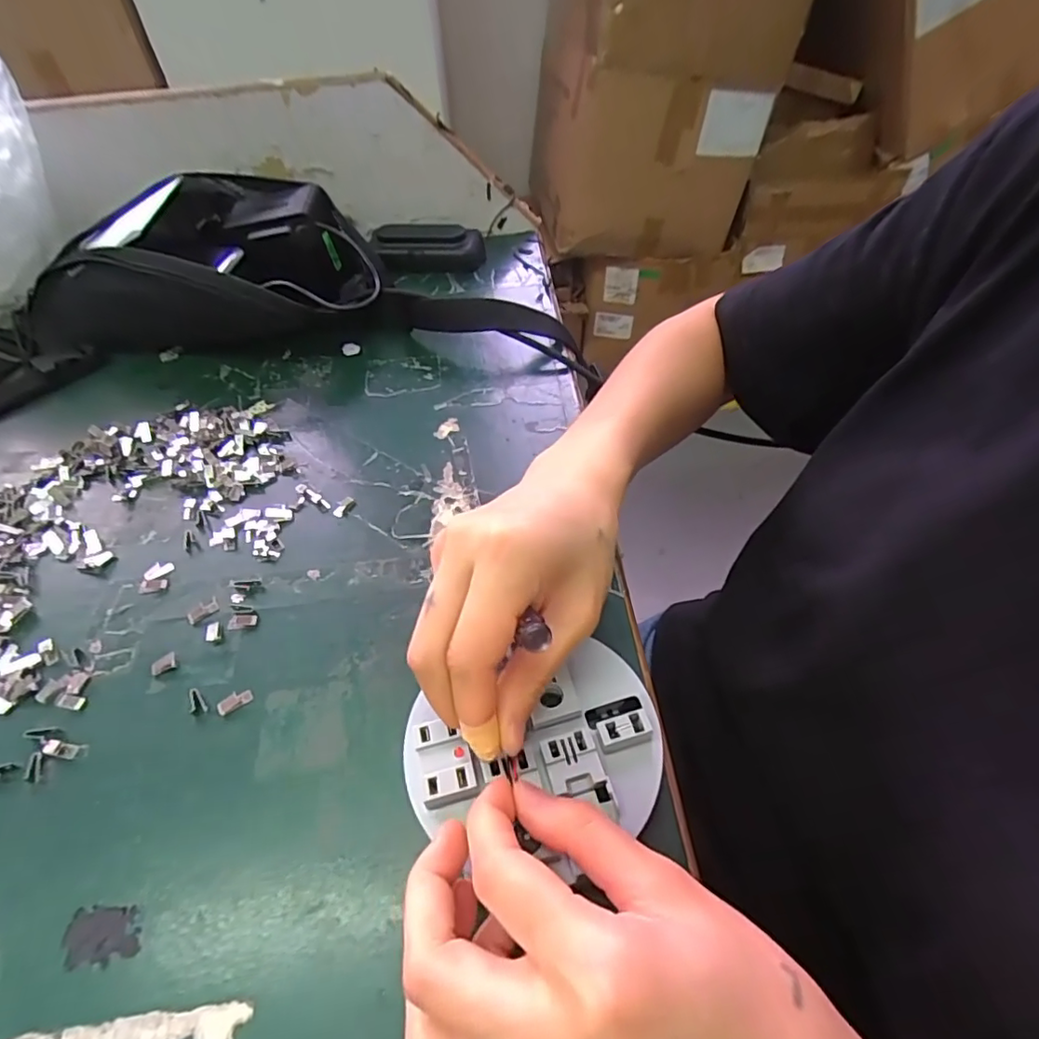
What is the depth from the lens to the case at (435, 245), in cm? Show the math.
Opposite edges: (373, 248), (485, 248)
Actual size across the line of sight ≈ 10.4 cm
Apparent size = 485 − 373 = 112 px
Focal length ≈ 560 px
Depth = focal length × actual size ÷ apparent size = 560 × 10.4 ÷ 112 = 52.0 cm
